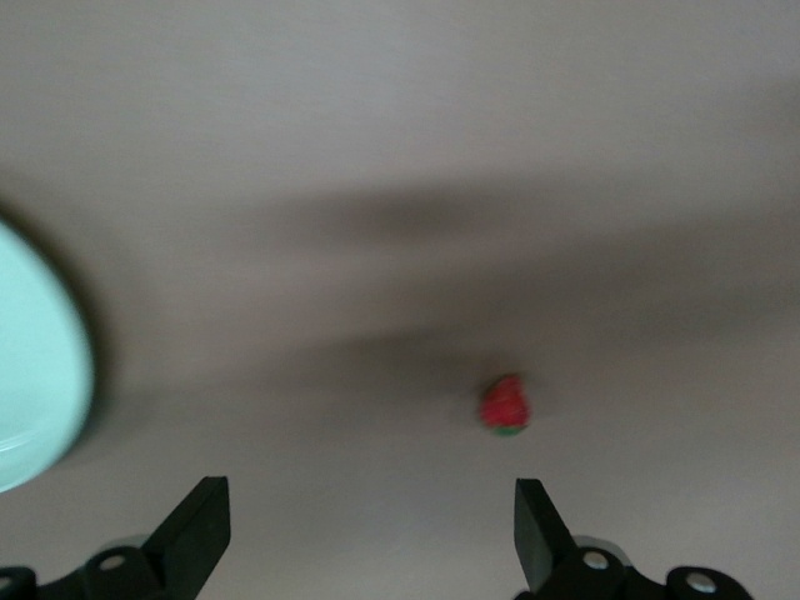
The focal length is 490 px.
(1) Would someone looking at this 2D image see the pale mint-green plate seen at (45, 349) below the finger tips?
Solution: no
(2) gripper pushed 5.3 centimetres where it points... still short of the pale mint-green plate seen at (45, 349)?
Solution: yes
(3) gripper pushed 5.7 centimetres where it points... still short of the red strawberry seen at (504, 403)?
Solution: yes
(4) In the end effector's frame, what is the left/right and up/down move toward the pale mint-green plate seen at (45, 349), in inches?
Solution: 7.8 inches to the left, then 1.0 inches up
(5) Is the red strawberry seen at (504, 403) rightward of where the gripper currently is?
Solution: yes
